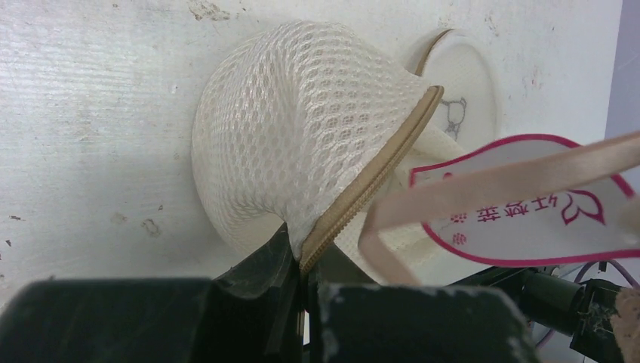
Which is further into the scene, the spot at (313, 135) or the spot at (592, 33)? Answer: the spot at (592, 33)
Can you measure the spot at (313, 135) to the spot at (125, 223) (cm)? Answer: roughly 12.3 cm
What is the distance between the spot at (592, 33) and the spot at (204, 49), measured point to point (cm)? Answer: roughly 54.4 cm
